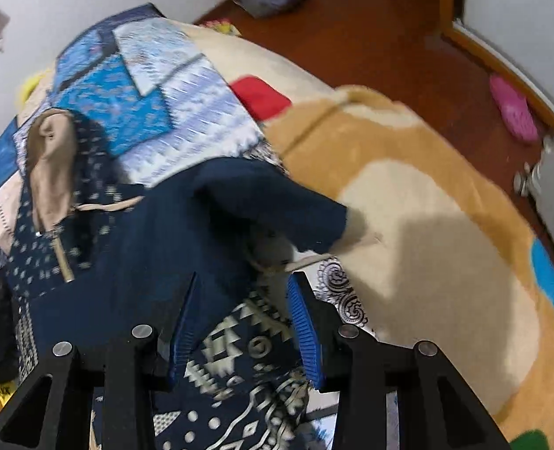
From the camera's point of view, which is nearer: pixel (311, 139) or pixel (449, 208)? Answer: Pixel (449, 208).
depth of pixel (358, 28) relative to pixel (341, 338), how much more Answer: 73.1 centimeters.
Find the distance between pixel (84, 139) and the camera. Answer: 30.1 centimeters.
How far does pixel (397, 7) lie from the point of view of this shot? Answer: 77.2 centimeters.
What is the depth value of pixel (410, 266)? Answer: 14.6 centimeters.
Roughly how far is pixel (84, 139) from pixel (397, 7) in the actual scene? Answer: 120.7 centimeters.
Find the distance between pixel (311, 139) and pixel (449, 208). Answer: 11.6 centimeters.
